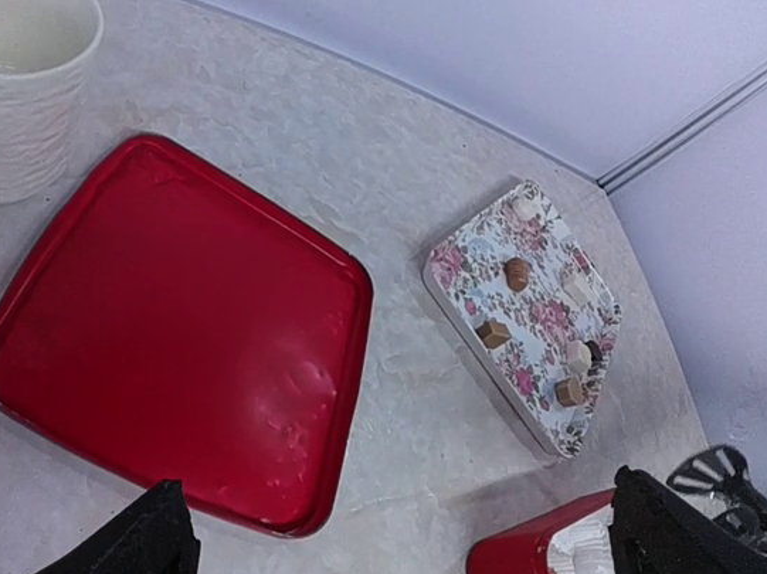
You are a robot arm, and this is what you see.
**Question:** The white ribbed mug seen at (20, 23), left of the hand or right of it?
**Answer:** left

**Question:** As viewed from the wrist camera, by how much is the white ribbed mug seen at (20, 23) above or below the gripper's line in inches?
**Answer:** up: 4.6

**Question:** Tell me how far the end effector's fingertips are from the floral tray seen at (465, 268). Use inches. Just the number.
**Answer:** 13.6

**Question:** How much reach is still needed along the approach axis to get level with the white ribbed mug seen at (20, 23) in inches? Just the number.
**Answer:** 6.4

